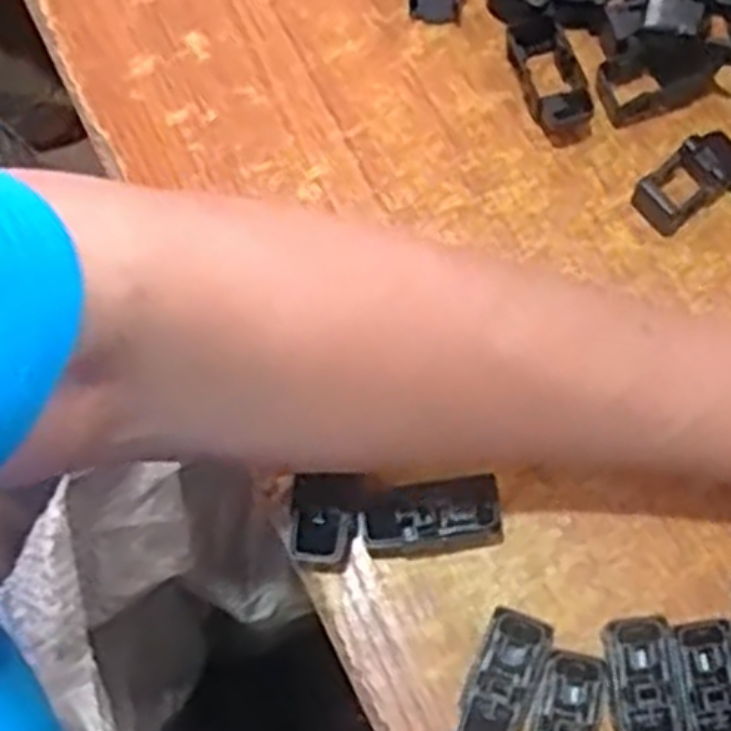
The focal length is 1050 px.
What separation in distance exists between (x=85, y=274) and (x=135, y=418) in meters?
0.04

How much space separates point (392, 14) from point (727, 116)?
0.486 ft

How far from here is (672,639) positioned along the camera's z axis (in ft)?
1.17

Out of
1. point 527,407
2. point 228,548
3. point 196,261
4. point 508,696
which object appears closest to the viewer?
point 196,261

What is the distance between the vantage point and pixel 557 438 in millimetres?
320

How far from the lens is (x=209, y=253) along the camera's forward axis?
0.29 meters

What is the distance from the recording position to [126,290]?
0.28m

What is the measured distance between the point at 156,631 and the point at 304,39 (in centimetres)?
28.2

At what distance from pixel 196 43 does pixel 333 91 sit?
6.0 cm

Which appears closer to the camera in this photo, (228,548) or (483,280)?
(483,280)

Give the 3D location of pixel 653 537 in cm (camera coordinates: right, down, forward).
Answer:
(10.8, 6.5, 38.3)

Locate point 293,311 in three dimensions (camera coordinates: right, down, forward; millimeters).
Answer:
(-19, -15, 296)

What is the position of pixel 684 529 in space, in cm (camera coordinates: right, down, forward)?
(12.0, 6.2, 38.3)

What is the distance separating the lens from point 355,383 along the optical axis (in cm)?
30.5

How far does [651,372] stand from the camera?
319 mm

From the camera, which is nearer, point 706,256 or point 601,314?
point 601,314

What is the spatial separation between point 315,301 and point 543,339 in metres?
0.07

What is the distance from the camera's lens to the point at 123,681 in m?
0.50

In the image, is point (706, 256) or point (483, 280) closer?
point (483, 280)

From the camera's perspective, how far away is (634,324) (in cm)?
32.6

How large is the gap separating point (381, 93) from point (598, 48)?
0.312 feet

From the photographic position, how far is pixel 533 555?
1.262ft

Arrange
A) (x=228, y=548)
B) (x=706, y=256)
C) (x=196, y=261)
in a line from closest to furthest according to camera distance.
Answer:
(x=196, y=261) < (x=706, y=256) < (x=228, y=548)
